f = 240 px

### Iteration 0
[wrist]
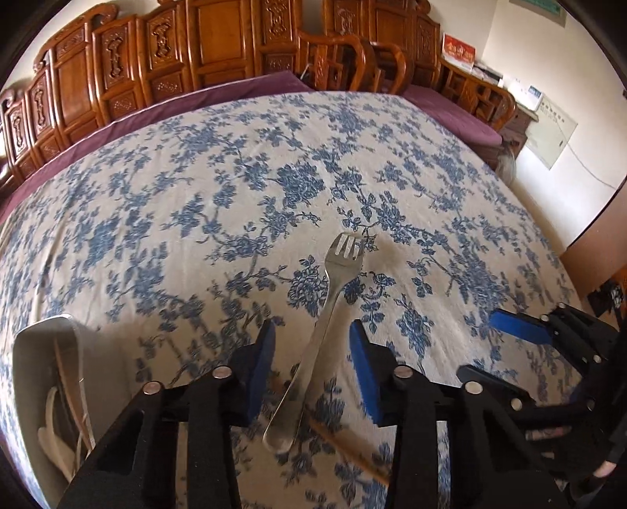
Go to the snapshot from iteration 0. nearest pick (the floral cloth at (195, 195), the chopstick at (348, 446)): the chopstick
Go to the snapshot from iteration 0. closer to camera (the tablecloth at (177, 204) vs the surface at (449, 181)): the tablecloth at (177, 204)

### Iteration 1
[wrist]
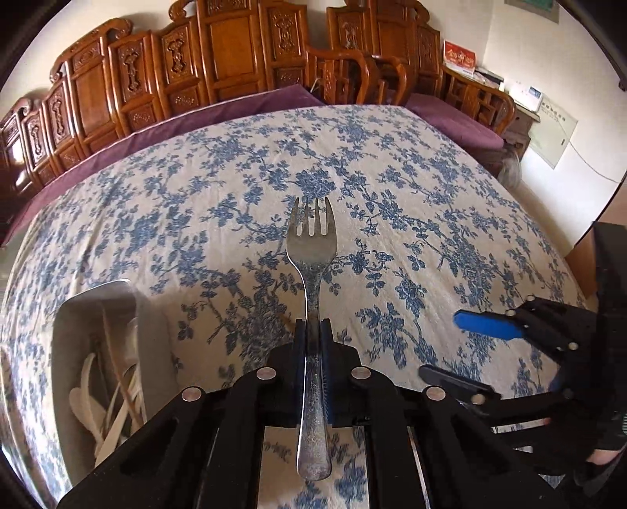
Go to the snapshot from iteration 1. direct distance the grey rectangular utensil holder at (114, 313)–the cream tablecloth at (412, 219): 0.34 metres
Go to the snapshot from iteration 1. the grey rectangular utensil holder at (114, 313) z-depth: 0.17 metres

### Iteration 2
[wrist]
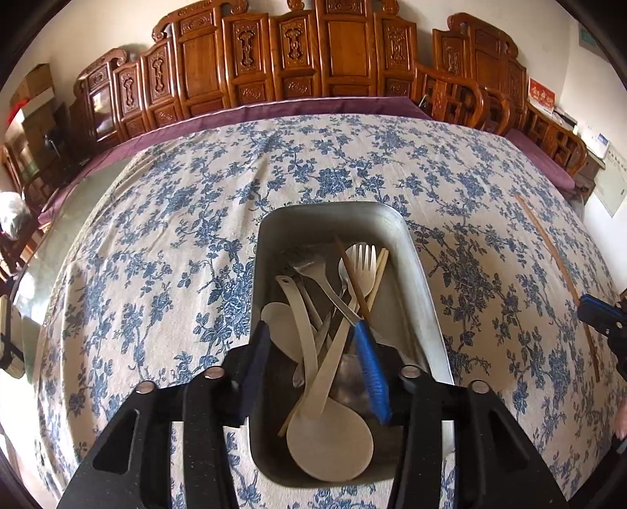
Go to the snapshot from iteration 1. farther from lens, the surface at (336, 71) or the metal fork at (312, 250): the surface at (336, 71)
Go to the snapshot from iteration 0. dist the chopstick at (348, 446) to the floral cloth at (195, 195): 0.26 metres
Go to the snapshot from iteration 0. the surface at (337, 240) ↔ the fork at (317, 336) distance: 0.08 metres
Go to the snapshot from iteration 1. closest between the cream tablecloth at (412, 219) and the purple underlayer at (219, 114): the cream tablecloth
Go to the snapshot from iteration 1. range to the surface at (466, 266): 0.23 metres
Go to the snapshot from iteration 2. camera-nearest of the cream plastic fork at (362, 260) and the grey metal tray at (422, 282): the grey metal tray
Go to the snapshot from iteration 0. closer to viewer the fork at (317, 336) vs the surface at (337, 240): the fork at (317, 336)
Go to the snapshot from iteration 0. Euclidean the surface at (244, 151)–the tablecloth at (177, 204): 0.11 metres
